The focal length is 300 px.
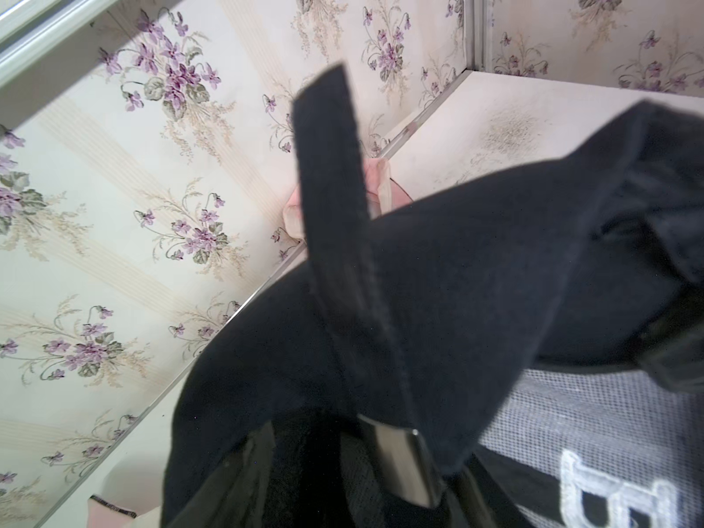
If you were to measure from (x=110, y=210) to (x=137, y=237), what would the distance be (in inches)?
1.82

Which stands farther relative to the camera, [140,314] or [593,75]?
[593,75]

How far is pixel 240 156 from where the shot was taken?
451mm

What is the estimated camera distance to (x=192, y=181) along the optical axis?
0.422 m

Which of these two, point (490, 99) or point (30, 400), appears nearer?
point (30, 400)

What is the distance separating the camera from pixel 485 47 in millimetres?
647

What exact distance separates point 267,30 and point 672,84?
0.658 m

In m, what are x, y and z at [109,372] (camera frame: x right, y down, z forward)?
(-0.368, 0.153, 0.449)

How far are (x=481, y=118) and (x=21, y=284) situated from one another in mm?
721

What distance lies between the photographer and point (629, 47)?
0.498 metres

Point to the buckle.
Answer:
[399,456]

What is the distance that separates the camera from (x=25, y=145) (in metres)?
0.302

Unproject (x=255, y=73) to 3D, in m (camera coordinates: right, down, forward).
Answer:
(-0.137, -0.253, 0.417)

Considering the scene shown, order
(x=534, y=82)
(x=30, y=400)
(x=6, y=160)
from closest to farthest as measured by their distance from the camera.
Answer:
(x=6, y=160) → (x=30, y=400) → (x=534, y=82)

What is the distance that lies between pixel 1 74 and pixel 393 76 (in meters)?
0.536

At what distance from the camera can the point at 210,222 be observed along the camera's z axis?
1.515ft

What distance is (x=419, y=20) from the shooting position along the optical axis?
554 millimetres

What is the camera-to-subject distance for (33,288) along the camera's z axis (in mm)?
352
